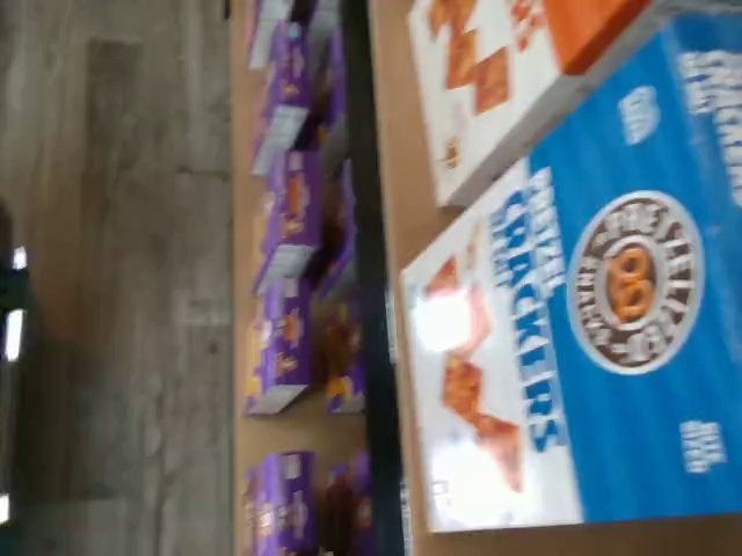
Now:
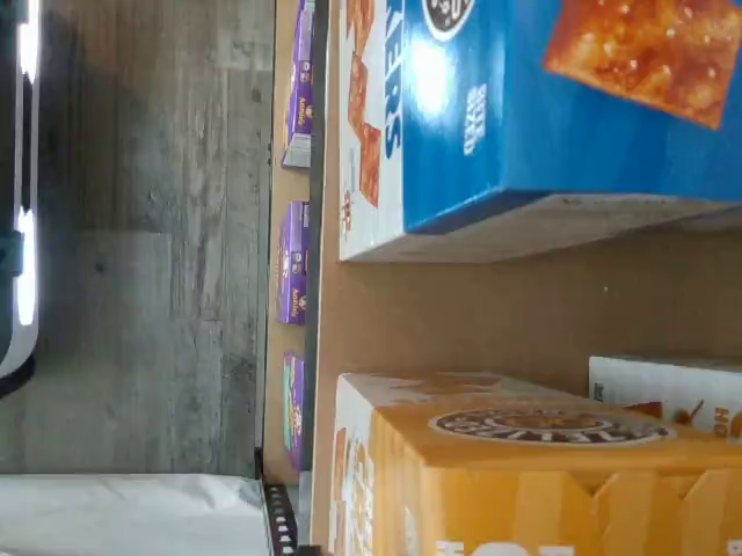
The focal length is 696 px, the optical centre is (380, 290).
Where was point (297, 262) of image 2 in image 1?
[281, 517]
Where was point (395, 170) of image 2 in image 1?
[557, 467]
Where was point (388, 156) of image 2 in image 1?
[540, 451]
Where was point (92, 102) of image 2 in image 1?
[46, 370]
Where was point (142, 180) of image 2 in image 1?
[96, 444]
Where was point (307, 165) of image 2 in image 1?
[271, 413]
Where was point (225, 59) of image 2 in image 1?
[181, 316]
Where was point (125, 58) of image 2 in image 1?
[82, 325]
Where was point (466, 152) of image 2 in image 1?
[691, 470]
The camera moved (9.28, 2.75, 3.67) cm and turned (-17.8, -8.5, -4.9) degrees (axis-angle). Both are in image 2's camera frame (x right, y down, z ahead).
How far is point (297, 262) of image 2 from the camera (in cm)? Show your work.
Same point in image 1: (281, 517)
Lens distortion: small
With the camera's turn undone = (281, 517) rotated by (17.8, 8.5, 4.9) degrees = (379, 288)
Shift in x = 379 − 297 = 82 px
Pixels from centre = 379 − 380 = -1 px
Depth = (focal length × move right − pixels from centre × move ahead) / shift = (696 × 9.28 − (-1) × 3.67) / 82 = (6458.88 − (-3.67)) / 82 = 6462.55 / 82 = 78.8 cm
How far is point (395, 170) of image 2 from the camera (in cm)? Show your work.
Same point in image 1: (557, 467)
Lens distortion: small
With the camera's turn undone = (557, 467) rotated by (17.8, 8.5, 4.9) degrees = (658, 269)
Shift in x = 658 − 395 = 263 px
Pixels from centre = 658 − 380 = 278 px
Depth = (focal length × move right − pixels from centre × move ahead) / shift = (696 × 9.28 − 278 × 3.67) / 263 = (6458.88 − 1020.26) / 263 = 5438.62 / 263 = 20.7 cm
